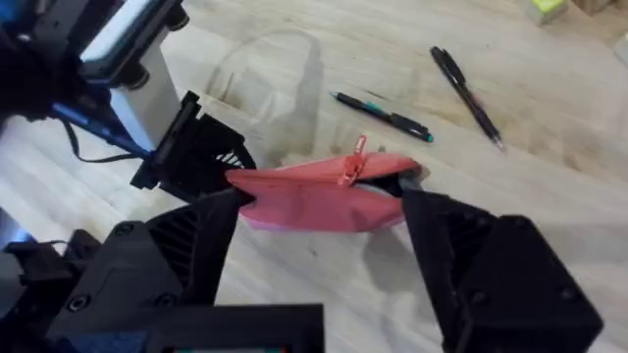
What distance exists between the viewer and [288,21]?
20.16 inches

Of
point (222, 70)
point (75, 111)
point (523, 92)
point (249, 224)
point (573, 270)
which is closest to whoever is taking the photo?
point (75, 111)

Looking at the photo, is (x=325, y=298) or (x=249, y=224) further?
(x=249, y=224)

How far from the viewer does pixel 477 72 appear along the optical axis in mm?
409

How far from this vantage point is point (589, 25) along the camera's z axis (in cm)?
37.5

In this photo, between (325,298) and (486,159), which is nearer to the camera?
(486,159)

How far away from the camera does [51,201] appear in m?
0.634

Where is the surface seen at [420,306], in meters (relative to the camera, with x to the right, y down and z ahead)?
(0.112, 0.149, 0.396)

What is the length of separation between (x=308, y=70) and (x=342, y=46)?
0.180ft

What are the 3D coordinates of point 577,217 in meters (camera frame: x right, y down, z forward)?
(0.257, 0.045, 0.355)

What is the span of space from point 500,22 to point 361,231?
0.939ft

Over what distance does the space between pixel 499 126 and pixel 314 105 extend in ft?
0.735

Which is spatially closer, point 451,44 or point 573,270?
point 573,270

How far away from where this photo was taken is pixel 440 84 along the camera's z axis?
42.2 centimetres

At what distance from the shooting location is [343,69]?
1.540 feet

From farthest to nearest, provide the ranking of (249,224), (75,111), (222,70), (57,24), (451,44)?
(222,70), (249,224), (451,44), (75,111), (57,24)

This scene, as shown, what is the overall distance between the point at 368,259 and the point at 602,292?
227 mm

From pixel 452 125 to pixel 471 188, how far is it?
0.247ft

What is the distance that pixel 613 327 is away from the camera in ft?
1.095

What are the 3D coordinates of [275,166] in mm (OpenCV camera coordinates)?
(-58, -7, 484)

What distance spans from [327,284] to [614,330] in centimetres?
28.4

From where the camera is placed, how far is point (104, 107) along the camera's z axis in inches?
12.19

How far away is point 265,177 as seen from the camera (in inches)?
15.25
